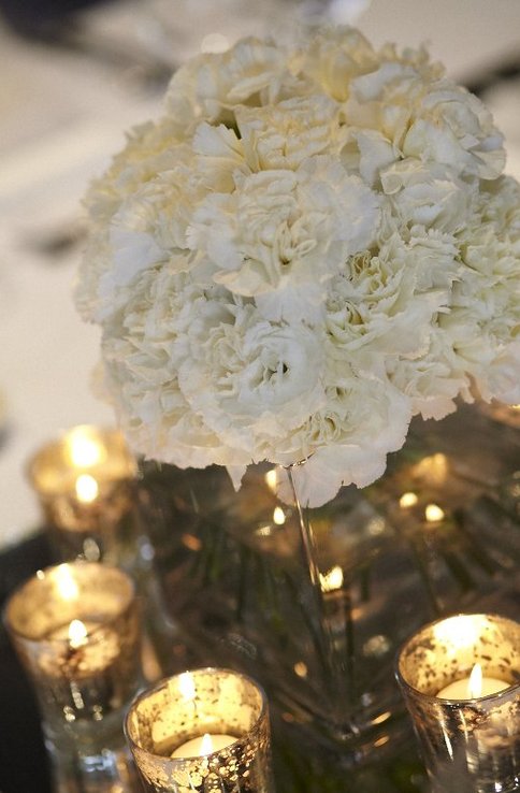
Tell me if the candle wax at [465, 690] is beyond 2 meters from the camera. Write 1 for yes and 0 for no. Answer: 0
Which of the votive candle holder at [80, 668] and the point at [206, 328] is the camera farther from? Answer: The votive candle holder at [80, 668]
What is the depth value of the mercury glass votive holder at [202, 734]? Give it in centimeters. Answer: 89.2 centimeters
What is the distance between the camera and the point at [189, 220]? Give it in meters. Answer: 0.811 meters
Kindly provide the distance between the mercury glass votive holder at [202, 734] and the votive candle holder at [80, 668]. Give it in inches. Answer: 3.5 inches
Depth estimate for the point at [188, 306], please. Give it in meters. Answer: 0.807 meters
